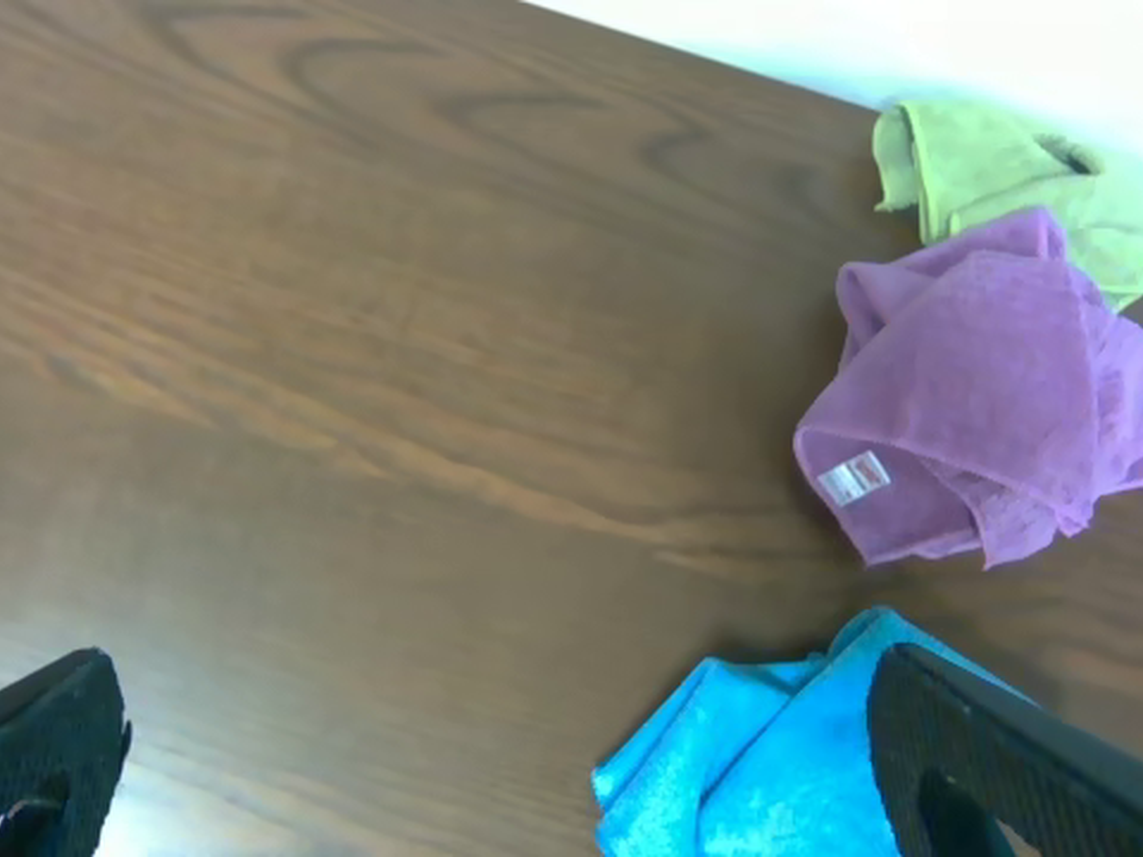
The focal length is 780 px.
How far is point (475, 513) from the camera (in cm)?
42.0
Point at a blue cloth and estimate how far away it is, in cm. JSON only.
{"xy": [777, 751], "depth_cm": 34.6}
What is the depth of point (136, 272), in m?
0.440
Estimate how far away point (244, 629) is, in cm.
38.9
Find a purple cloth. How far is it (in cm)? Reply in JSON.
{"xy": [991, 393], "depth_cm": 40.0}
